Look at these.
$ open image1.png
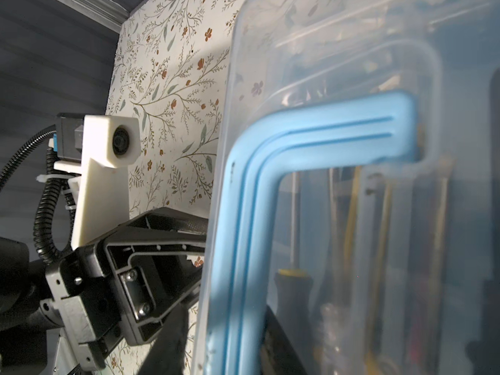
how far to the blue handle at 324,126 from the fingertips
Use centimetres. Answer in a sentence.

Right now, the blue handle at 324,126 is 7.3 centimeters from the gripper tips.

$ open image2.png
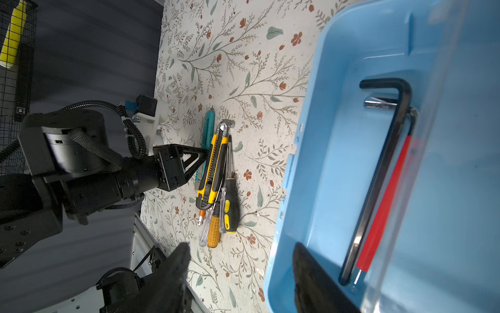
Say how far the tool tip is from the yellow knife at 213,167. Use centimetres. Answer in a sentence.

Distance from the claw tips to the yellow knife at 213,167 is estimated at 24.6 centimeters.

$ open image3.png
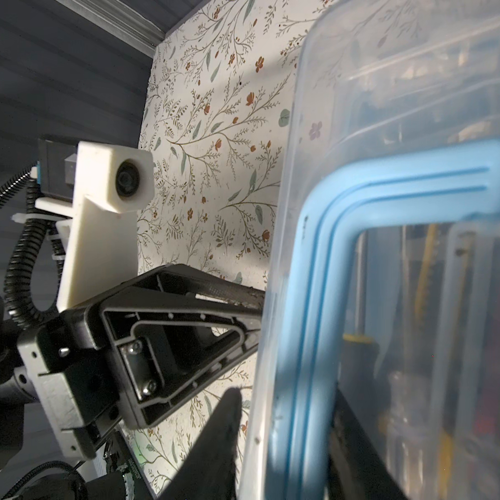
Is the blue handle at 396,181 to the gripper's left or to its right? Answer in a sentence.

The lateral correction needed for the blue handle at 396,181 is to the right.

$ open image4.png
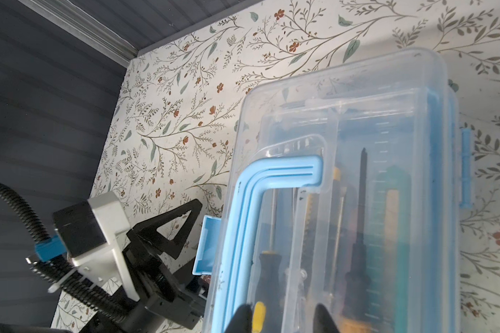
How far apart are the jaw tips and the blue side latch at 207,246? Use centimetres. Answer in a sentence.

The gap between the jaw tips and the blue side latch at 207,246 is about 15.1 centimeters.

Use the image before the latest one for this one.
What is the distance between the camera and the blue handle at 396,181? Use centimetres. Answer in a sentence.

The depth of the blue handle at 396,181 is 7.3 centimeters.

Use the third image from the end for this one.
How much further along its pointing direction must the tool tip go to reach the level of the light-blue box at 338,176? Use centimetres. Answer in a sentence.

The approach-axis offset between the TCP and the light-blue box at 338,176 is 10.4 centimeters.

